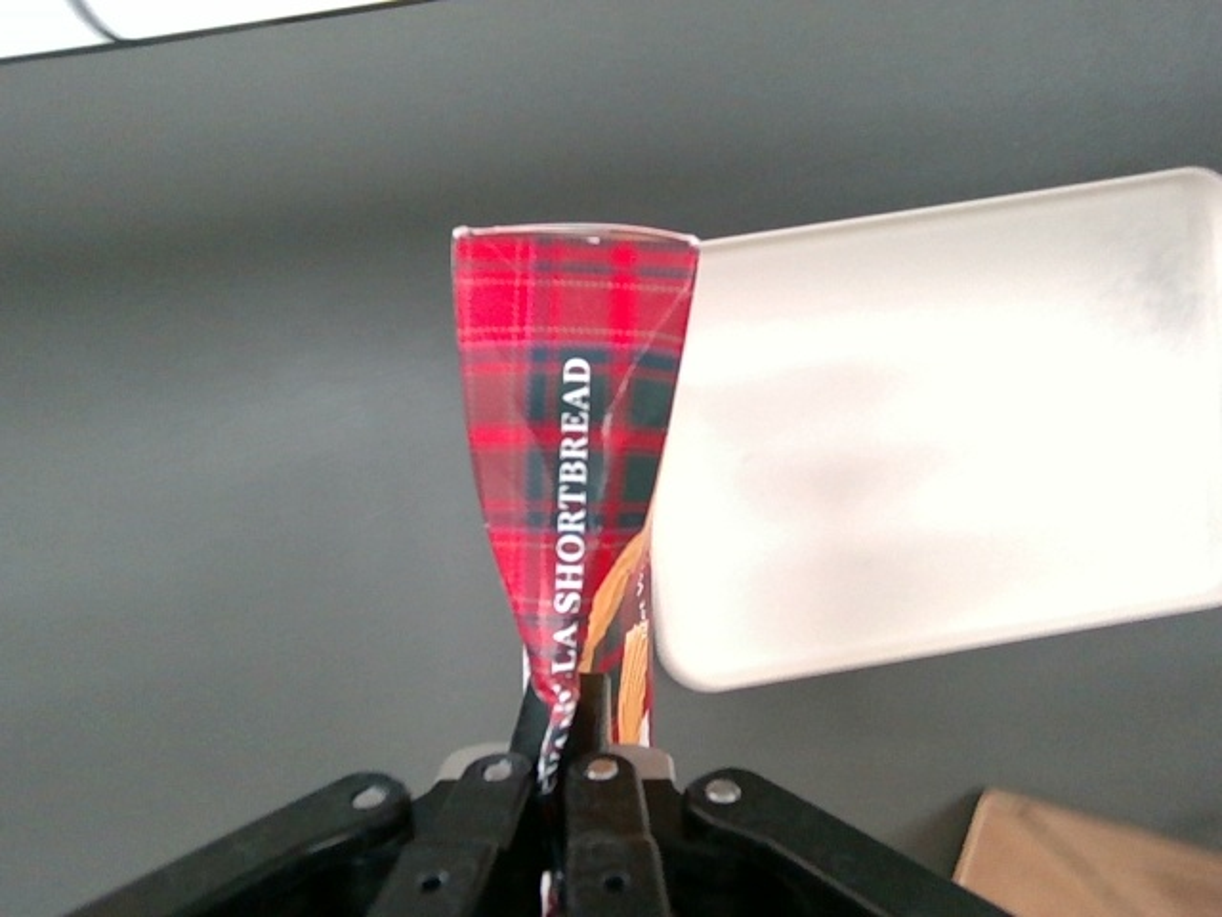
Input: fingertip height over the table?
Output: ~28.6 cm
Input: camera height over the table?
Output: ~44.5 cm
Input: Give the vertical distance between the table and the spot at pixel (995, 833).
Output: ~2.4 cm
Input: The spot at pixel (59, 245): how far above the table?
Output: ~0.0 cm
